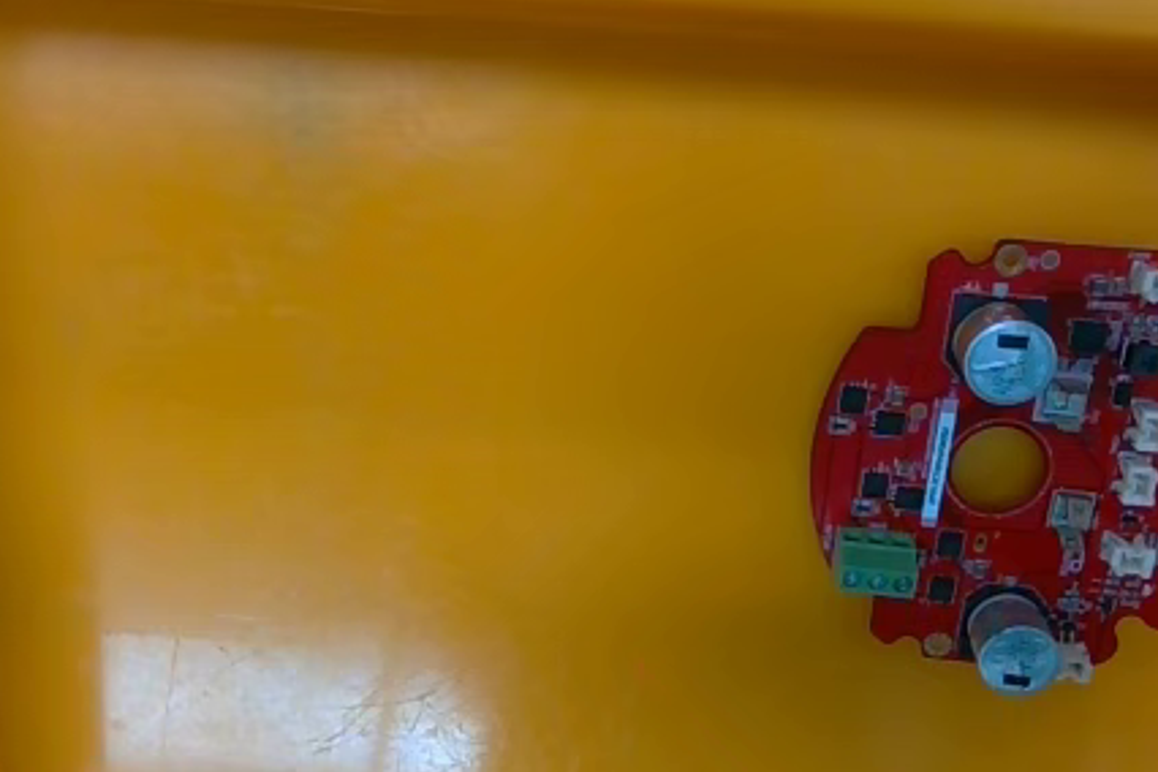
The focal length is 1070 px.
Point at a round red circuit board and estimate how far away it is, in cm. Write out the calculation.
Position in the image: (1143, 485)
Edge pixels: (1031, 243), (1031, 602)
Span in pixels = 602 - 243 = 359 px
Real span ≈ 7.5 cm
Depth = focal length · real span / span in pixels = 1070 · 7.5 / 359 = 22.4 cm
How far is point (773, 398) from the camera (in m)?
0.218
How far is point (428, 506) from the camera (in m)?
0.228
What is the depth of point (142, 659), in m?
0.243
